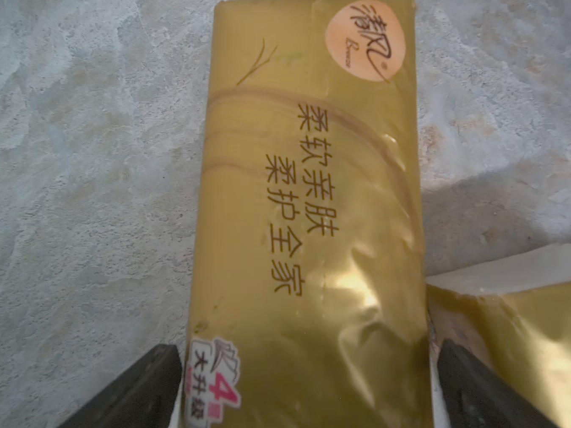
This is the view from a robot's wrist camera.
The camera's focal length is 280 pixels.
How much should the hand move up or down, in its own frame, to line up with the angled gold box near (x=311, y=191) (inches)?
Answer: 1.8 up
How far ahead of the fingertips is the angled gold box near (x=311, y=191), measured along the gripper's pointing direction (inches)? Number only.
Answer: 0.8
